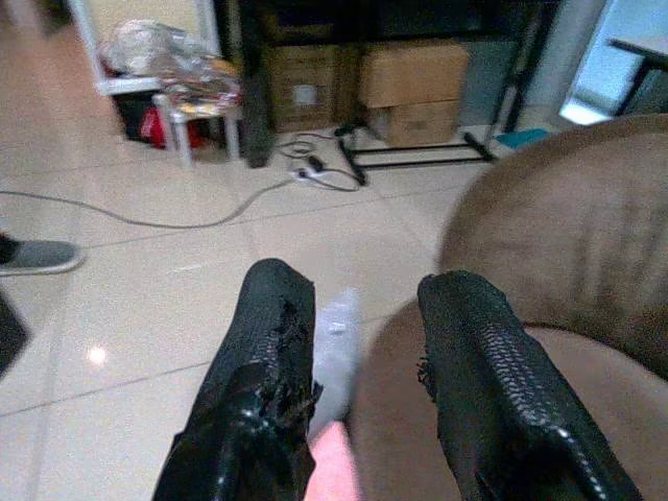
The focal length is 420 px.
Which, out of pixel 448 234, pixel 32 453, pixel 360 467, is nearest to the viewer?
pixel 360 467

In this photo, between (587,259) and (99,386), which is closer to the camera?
(587,259)

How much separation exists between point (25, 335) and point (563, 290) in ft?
4.161

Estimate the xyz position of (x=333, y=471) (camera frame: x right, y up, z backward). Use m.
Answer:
(-0.004, -0.293, -0.558)

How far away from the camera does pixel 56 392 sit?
1.012 m

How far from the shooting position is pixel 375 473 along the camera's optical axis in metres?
0.529

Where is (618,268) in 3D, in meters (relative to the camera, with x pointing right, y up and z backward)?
(0.421, -0.032, -0.637)

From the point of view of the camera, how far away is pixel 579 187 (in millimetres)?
615

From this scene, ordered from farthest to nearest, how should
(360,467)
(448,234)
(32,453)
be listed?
(32,453)
(448,234)
(360,467)

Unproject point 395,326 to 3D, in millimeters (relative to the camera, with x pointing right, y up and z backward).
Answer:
(99, -134, -724)

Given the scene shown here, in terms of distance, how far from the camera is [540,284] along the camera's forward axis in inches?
26.03

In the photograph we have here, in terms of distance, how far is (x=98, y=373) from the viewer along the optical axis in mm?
1052

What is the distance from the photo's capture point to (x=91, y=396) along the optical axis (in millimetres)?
1007

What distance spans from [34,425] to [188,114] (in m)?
1.113

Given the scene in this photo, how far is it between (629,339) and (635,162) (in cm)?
27.9

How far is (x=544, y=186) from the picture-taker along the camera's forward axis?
2.035 feet

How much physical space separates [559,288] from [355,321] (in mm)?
328

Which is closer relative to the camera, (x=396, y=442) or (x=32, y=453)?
(x=396, y=442)

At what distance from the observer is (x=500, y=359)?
6.7cm

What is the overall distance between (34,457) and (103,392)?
0.168 meters

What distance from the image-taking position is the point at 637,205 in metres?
0.608

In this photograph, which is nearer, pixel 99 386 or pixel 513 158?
pixel 513 158

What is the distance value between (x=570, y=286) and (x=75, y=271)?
4.375 ft
